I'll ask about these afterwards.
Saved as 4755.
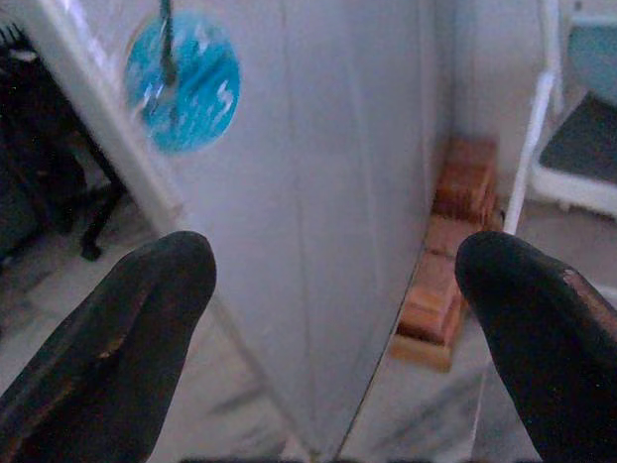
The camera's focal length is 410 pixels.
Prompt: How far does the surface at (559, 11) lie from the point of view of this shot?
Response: about 0.483 m

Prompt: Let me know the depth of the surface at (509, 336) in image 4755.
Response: about 0.081 m

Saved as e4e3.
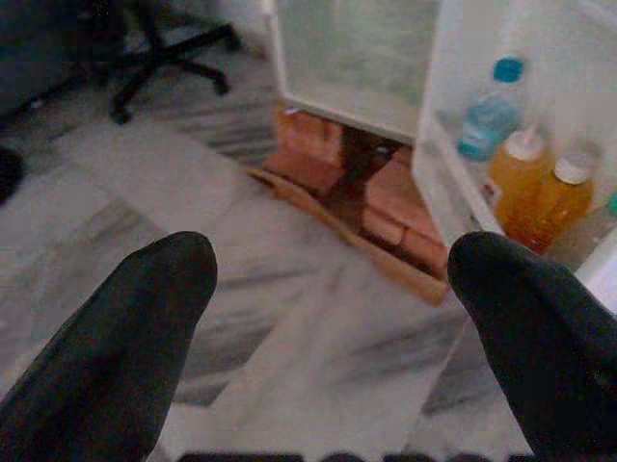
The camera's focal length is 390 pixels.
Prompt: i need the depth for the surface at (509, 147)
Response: about 0.430 m

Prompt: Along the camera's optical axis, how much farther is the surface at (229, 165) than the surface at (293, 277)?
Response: about 0.236 m

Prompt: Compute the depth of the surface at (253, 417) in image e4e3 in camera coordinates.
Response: about 0.706 m

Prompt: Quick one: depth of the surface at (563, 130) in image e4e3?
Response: about 0.415 m

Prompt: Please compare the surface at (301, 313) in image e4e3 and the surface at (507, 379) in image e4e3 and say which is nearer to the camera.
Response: the surface at (507, 379) in image e4e3

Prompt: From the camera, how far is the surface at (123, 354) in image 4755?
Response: about 0.063 m

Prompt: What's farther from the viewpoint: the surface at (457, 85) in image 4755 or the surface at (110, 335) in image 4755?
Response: the surface at (457, 85) in image 4755

